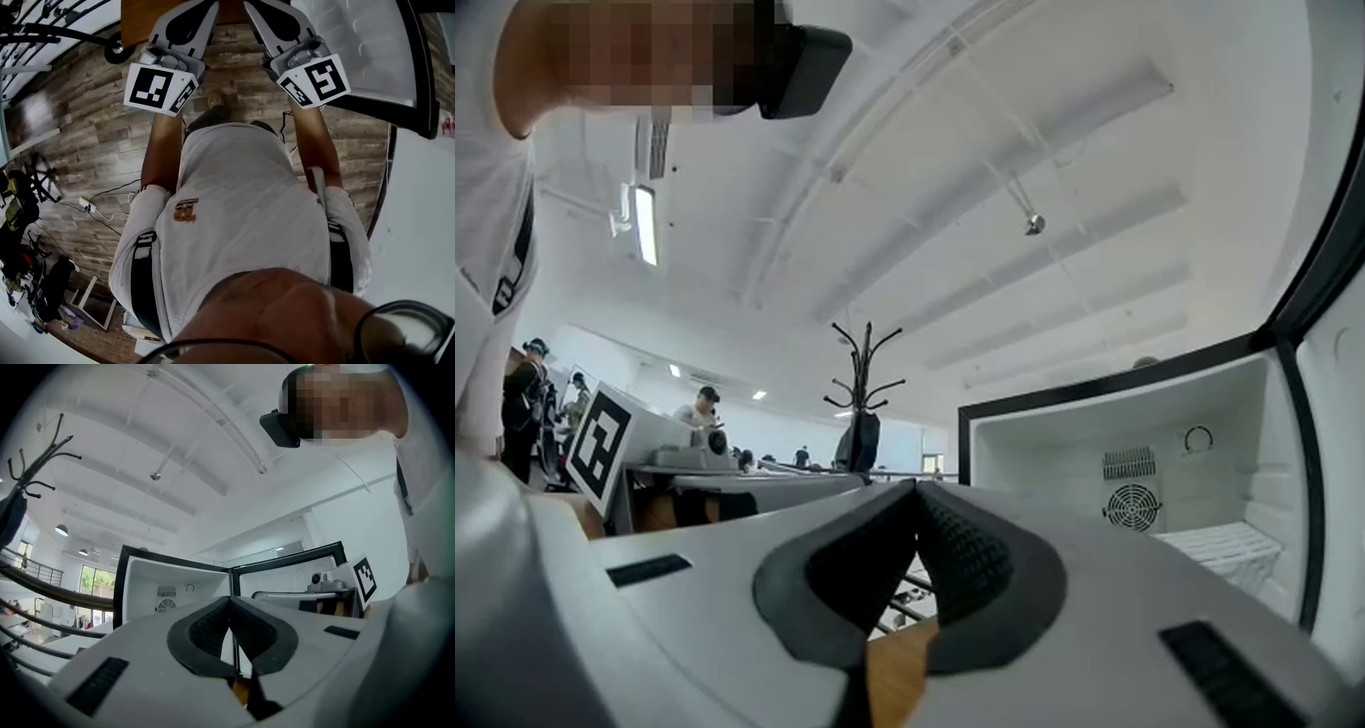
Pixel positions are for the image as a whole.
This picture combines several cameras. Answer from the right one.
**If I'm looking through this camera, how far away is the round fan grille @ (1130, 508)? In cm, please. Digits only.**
34.4

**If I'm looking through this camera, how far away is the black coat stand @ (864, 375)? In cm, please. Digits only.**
133.9

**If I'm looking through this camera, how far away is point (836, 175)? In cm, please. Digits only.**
232.9

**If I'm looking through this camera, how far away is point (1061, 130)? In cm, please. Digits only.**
176.3

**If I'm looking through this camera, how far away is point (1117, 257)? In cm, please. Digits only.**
299.3

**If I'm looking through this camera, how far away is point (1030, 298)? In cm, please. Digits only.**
406.4

